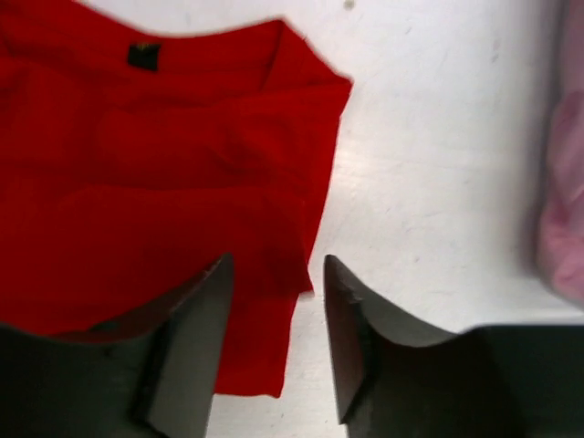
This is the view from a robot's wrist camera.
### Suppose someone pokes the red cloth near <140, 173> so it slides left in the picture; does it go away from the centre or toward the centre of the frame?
away from the centre

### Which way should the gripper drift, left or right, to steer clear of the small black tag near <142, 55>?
right

